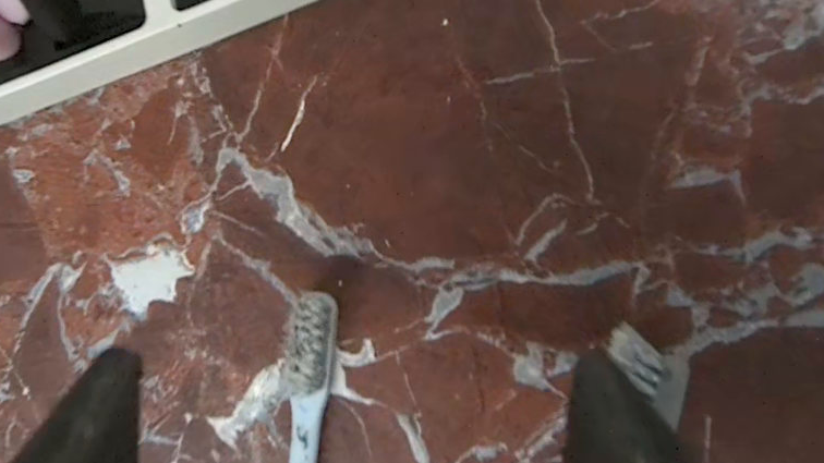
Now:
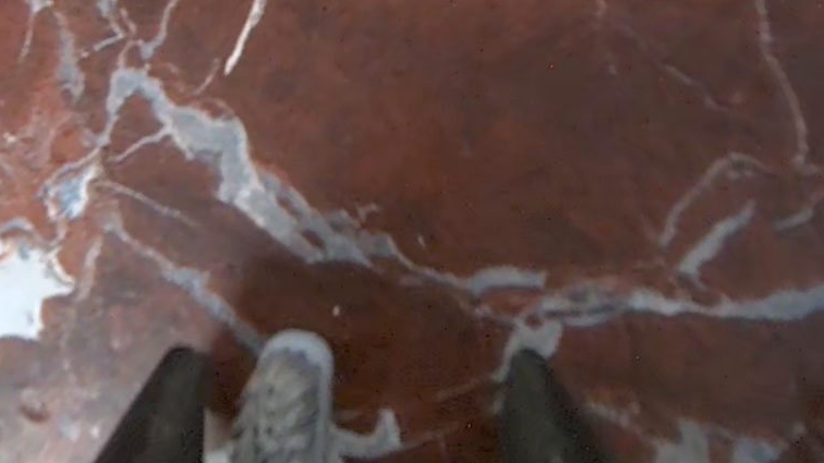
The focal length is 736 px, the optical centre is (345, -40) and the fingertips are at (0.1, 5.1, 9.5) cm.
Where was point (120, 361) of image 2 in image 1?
[219, 313]
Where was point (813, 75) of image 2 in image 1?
[596, 151]
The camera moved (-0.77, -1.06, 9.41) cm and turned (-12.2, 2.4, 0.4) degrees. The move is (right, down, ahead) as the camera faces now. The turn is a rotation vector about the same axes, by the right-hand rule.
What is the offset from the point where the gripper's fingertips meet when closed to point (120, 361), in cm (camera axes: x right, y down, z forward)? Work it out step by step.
Same point in image 1: (219, 313)
Lens distortion: small
Without the rotation = (219, 313) rotated by (12.2, -2.4, -0.4) degrees = (199, 138)
Parallax in y = 138 − 361 = -223 px
Pixels from centre = 138 − (-40) = 178 px
Depth = (focal length × move down − pixels from centre × move ahead) / parallax = (736 × (-1.06) − 178 × 9.41) / (-223) = (-780.16 − 1674.98) / (-223) = -2455.14 / (-223) = 11.0 cm
Right of the camera ≈ -3.4 cm
Down from the camera ≈ 5.6 cm
Offset = (right, down, depth) − fingertips = (-3.4, 5.6, 11.0) − (0.1, 5.1, 9.5) = (-3.5, 0.5, 1.5) cm
Would the fingertips close on that exact spot? maybe
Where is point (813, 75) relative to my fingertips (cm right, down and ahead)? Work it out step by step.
Same point in image 1: (596, 151)
Lens distortion: small
Without the rotation = (596, 151) rotated by (12.2, -2.4, -0.4) degrees = (556, -13)
Parallax in x = 556 − 813 = -257 px
Pixels from centre = 556 − 345 = 211 px
Depth = (focal length × move right − pixels from centre × move ahead) / parallax = (736 × (-0.77) − 211 × 9.41) / (-257) = (-566.72 − 1985.51) / (-257) = -2552.23 / (-257) = 9.9 cm
Right of the camera = (x − centre x) × depth / focal length = (813 − 345) × 9.9 / 736 = 6.3 cm
Down from the camera = (y − centre y) × depth / focal length = (75 − (-40)) × 9.9 / 736 = 1.5 cm
Offset = (right, down, depth) − fingertips = (6.3, 1.5, 9.9) − (0.1, 5.1, 9.5) = (6.2, -3.6, 0.4) cm
Would the fingertips close on that exact spot? no
